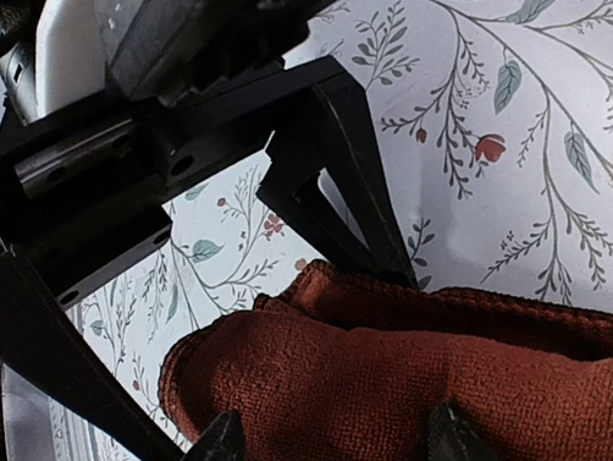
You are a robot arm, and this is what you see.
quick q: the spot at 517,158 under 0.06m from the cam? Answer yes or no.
No
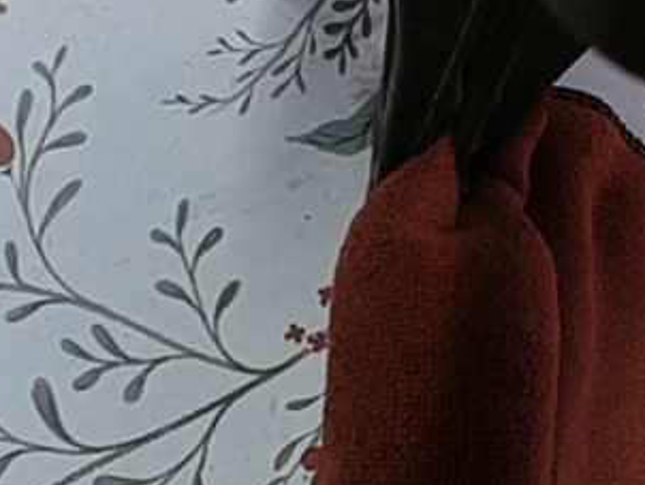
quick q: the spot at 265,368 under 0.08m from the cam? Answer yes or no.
No
